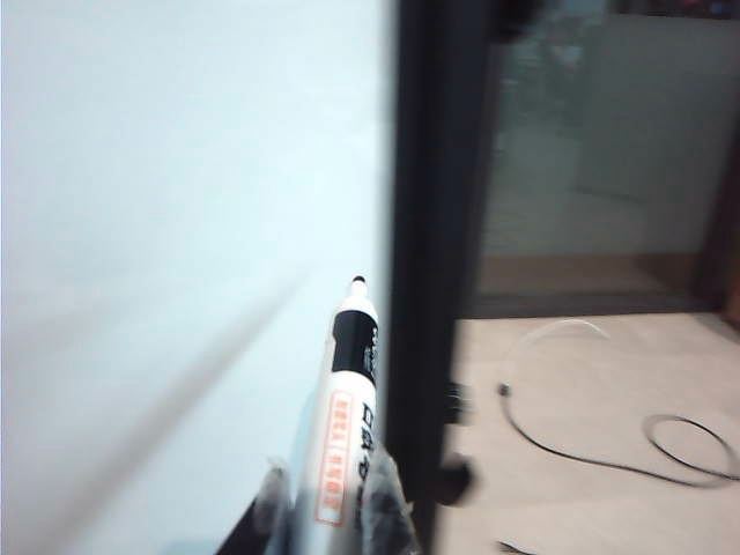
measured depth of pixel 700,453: 156.6 centimeters
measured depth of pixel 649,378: 192.8 centimeters
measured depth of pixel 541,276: 228.6 centimeters
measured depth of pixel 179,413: 25.1 centimeters
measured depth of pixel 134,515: 27.3 centimeters
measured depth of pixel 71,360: 23.0 centimeters
